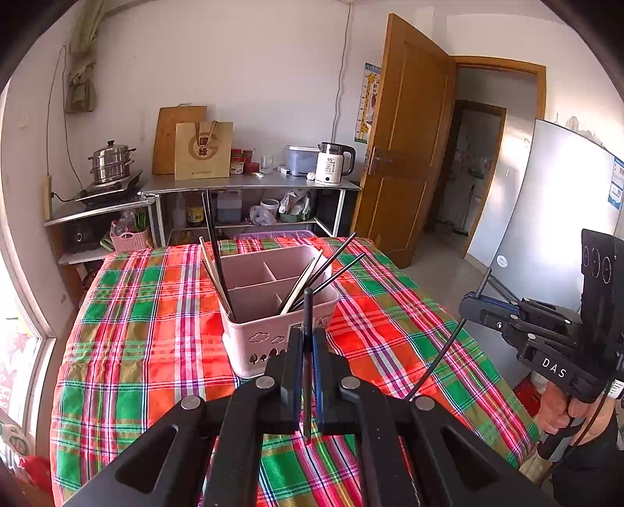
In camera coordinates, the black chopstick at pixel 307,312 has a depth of 12.9 centimeters.
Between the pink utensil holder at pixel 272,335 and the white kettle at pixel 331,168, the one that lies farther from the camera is the white kettle.
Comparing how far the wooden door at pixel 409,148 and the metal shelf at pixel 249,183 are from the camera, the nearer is the metal shelf.
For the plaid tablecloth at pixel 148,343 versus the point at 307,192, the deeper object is the point at 307,192.
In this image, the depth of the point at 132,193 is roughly 92.9 centimeters.
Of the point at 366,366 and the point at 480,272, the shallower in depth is the point at 366,366.
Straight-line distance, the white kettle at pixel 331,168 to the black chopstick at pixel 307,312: 123.4 centimeters.
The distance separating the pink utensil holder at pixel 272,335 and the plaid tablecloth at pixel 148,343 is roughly 21.7 centimeters.
